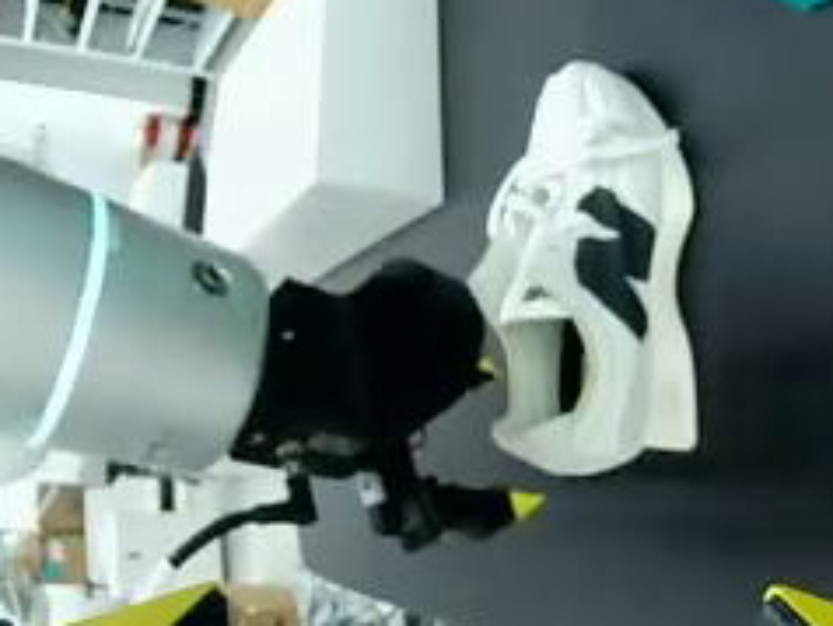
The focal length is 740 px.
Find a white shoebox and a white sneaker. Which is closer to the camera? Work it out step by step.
White shoebox: pixel (327, 106), depth ≈ 65.2 cm
White sneaker: pixel (575, 285), depth ≈ 43.6 cm
Depths: 43.6 < 65.2
Closer to the camera: white sneaker
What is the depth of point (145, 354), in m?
0.229
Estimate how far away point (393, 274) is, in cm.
32.8
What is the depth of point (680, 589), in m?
0.459
